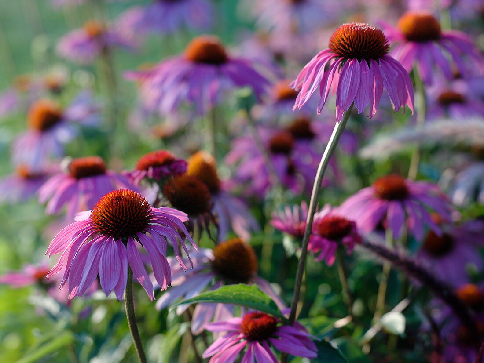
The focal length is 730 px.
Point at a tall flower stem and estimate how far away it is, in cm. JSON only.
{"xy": [312, 210], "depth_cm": 43.3}
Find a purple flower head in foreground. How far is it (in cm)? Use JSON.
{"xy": [118, 245], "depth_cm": 41.0}
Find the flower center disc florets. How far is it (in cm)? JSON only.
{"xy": [358, 41], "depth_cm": 42.2}
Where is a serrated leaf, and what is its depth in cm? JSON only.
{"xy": [238, 298], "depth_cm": 42.8}
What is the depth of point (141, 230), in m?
0.417
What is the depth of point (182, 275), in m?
0.493
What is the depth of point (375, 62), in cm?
42.4
